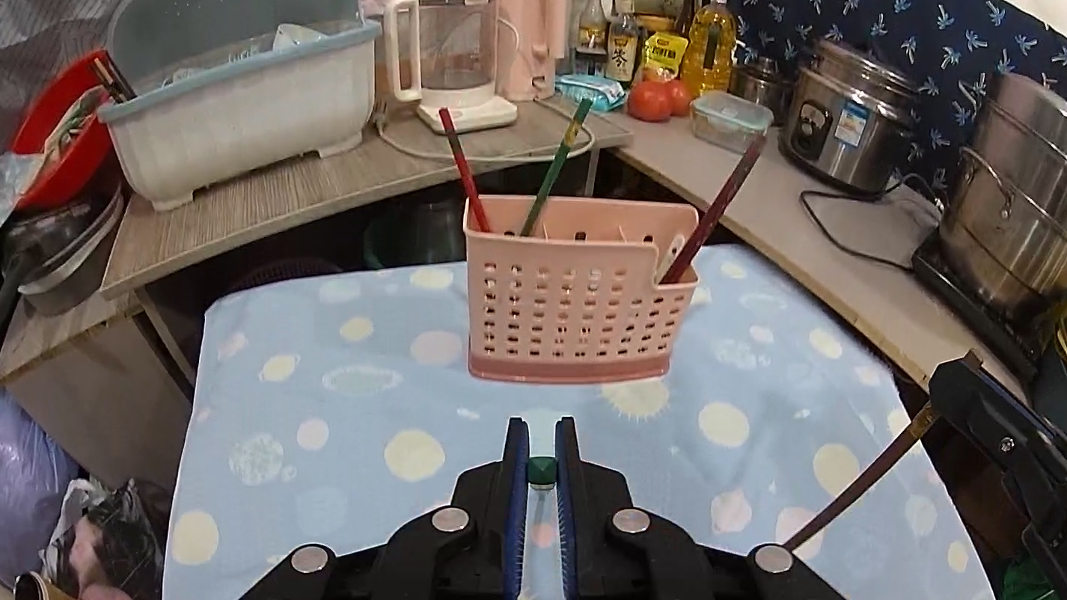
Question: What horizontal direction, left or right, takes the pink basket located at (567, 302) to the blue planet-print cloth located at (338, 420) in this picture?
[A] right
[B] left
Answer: B

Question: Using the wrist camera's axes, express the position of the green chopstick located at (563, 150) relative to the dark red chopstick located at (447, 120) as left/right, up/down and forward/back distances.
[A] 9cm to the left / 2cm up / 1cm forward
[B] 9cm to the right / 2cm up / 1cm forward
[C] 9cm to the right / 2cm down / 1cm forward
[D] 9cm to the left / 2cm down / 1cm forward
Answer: C

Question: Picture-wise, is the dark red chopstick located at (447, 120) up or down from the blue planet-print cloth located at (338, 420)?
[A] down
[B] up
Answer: B

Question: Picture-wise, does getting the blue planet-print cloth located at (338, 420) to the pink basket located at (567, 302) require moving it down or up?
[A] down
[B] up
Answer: B

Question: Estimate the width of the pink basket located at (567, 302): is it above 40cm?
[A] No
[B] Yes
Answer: A

